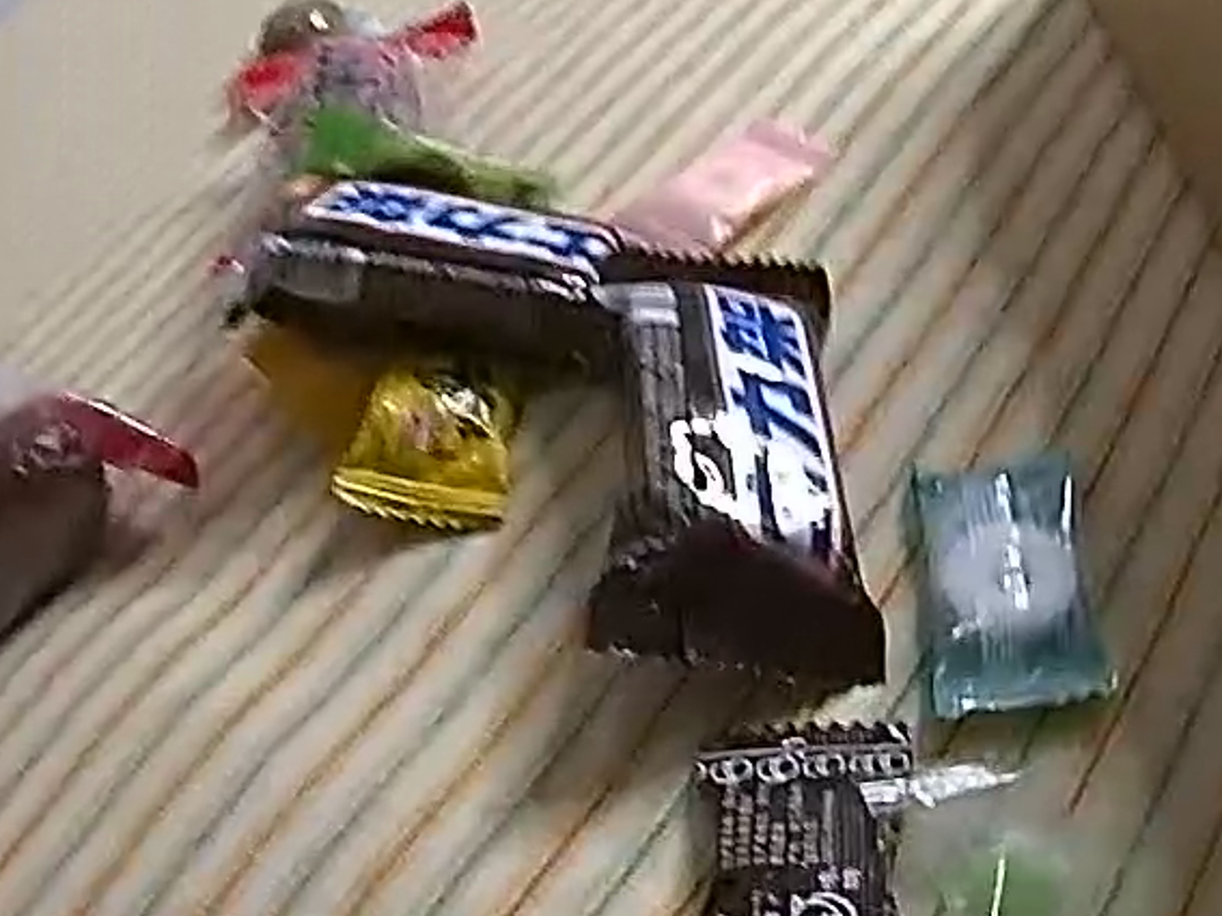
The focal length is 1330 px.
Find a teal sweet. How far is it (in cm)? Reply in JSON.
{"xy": [1003, 585], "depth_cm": 17.8}
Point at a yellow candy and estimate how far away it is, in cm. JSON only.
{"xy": [427, 432], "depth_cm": 21.0}
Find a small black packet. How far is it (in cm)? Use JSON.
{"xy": [794, 889], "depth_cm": 15.4}
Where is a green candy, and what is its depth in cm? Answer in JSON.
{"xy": [1009, 889], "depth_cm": 15.8}
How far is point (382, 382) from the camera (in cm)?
21.5
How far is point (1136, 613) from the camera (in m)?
0.176
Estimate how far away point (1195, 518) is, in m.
0.183
